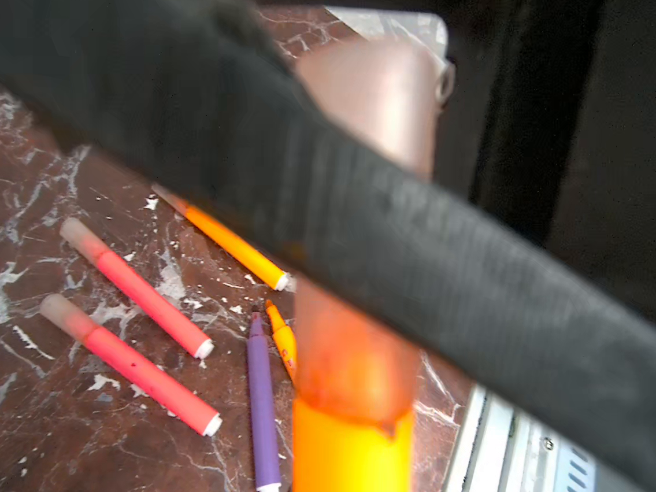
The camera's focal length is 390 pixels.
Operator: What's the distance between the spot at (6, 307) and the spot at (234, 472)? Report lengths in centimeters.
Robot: ~17.8 centimeters
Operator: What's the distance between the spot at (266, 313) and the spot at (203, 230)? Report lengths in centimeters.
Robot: ~8.3 centimeters
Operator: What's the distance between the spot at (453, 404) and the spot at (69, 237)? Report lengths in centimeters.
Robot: ~32.1 centimeters
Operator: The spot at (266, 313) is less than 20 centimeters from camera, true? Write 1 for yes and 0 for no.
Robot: 0
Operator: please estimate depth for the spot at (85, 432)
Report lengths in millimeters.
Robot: ~235 millimeters
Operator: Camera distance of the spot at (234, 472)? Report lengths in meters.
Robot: ~0.247 meters
